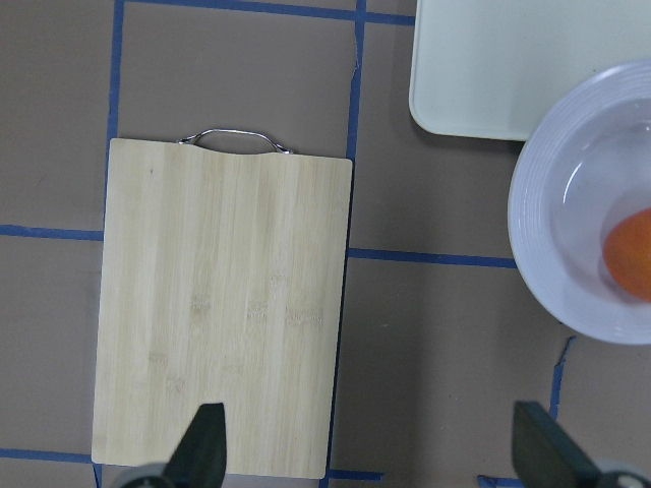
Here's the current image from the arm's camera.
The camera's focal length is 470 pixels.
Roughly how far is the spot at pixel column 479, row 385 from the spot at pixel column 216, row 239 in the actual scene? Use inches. 12.4
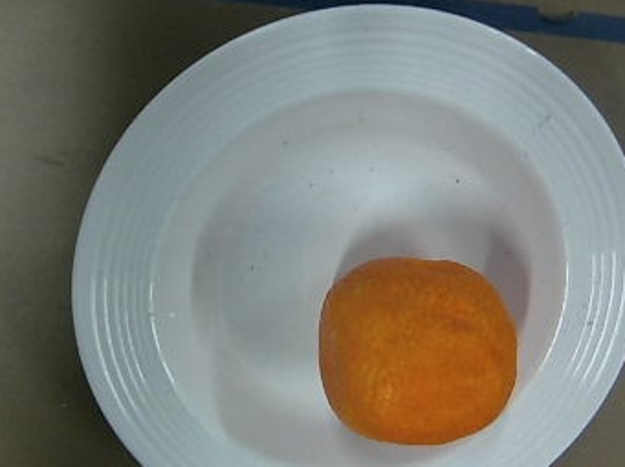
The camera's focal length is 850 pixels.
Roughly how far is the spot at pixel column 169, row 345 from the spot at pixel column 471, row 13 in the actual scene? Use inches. 7.5
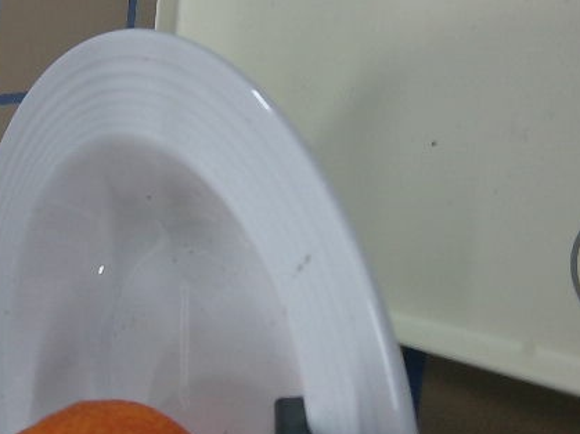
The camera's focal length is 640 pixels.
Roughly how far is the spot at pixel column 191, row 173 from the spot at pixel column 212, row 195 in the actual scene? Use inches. 0.3
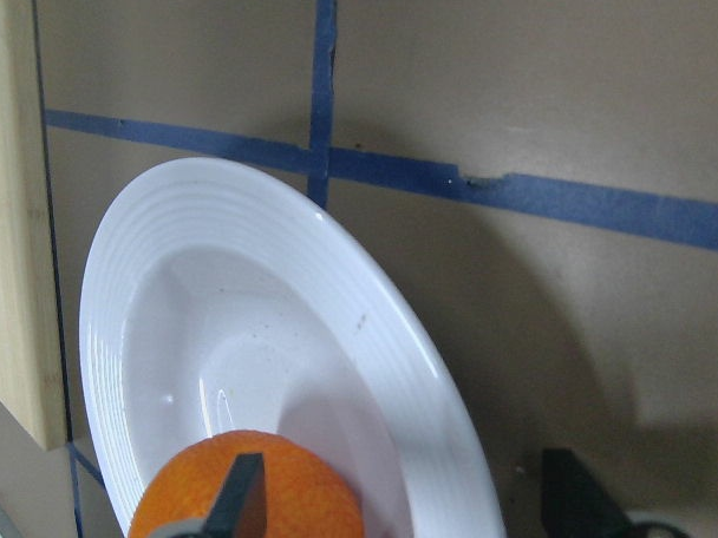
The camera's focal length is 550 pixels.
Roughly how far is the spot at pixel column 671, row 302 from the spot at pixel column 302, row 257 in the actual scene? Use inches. 3.5
